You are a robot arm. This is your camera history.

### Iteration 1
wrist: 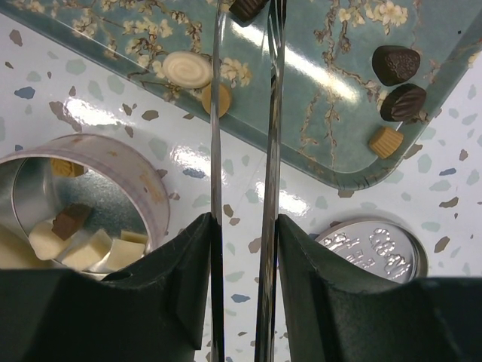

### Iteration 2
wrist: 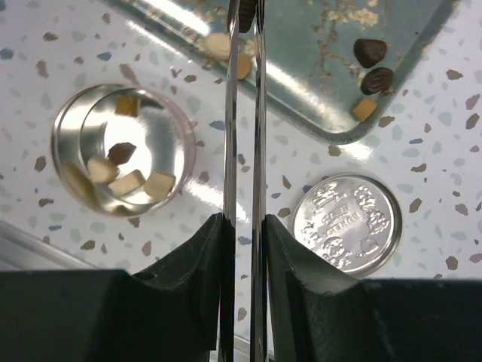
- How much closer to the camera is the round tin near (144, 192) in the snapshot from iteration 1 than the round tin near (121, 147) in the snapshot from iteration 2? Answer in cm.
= 11.7
